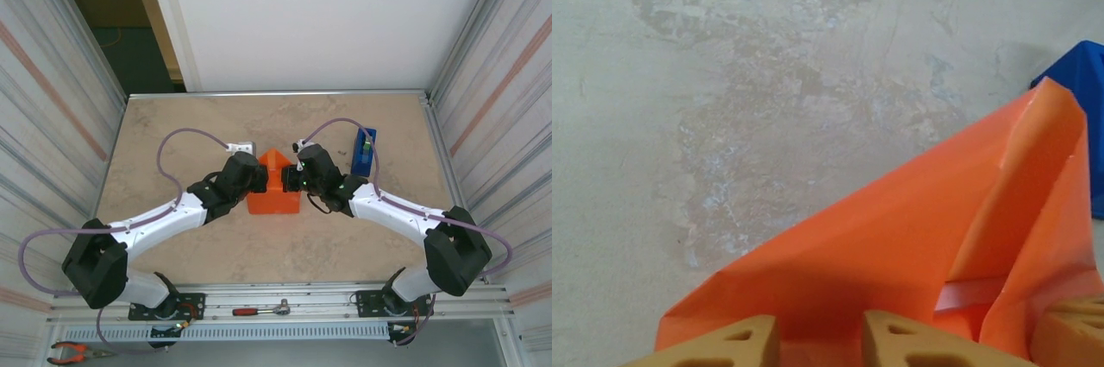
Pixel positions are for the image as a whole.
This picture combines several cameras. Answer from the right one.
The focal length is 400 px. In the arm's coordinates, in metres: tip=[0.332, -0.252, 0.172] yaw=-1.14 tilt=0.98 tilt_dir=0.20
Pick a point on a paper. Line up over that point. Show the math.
Paper: pixel (900, 237)
Where the gripper would land: (816, 329)
Error right in the image ≈ 0.014 m
Error up in the image ≈ 0.018 m
Image right, in the arm's axes = (cos(yaw), sin(yaw)) = (cos(-1.14), sin(-1.14)) = (0.418, -0.909)
Image up, in the arm's axes = (-sin(yaw), cos(yaw)) = (0.909, 0.418)
Move = error right · image right + error up · image up = 0.014 · (0.418, -0.909) + 0.018 · (0.909, 0.418) = (0.022, -0.005) m
Goal = tip + move = (0.332, -0.252) + (0.022, -0.005) = (0.354, -0.257) m
Length of the move = √(0.022² + (-0.005)²) = 0.023 m
Already lined up (within 0.02 m)? 0.023 ≥ 0.02, so no
